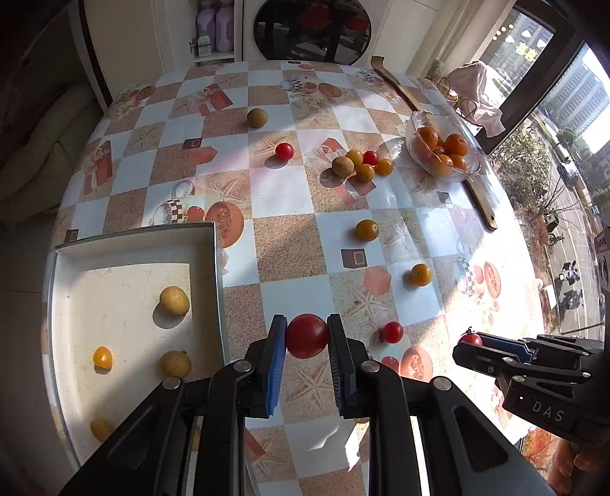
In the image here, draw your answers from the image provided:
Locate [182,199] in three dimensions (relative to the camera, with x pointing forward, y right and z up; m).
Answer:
(0.228, -0.137, 0.067)

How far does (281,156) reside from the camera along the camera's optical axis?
251mm

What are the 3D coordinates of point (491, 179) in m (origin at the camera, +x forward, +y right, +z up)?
(0.319, 0.343, 0.150)

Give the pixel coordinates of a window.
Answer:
(564,88)

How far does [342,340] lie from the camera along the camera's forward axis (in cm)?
9.6

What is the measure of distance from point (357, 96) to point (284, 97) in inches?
5.12

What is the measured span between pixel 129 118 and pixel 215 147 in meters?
0.212

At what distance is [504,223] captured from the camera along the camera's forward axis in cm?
29.0

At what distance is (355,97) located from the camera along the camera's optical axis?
1.097ft

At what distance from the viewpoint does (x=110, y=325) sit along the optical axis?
16.8 centimetres

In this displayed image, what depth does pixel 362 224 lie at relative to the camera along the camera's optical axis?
9.05 inches

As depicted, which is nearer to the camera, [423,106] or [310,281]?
[310,281]

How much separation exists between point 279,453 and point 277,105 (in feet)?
1.419

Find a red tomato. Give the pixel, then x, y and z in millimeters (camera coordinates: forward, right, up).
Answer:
(307, 336), at (111, 0, -37)

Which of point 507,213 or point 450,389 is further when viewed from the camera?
point 507,213

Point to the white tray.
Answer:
[214,244]

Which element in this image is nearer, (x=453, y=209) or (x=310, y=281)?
(x=310, y=281)

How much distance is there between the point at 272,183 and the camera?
248mm

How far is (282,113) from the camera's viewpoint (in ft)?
0.958

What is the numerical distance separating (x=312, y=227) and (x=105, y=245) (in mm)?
224
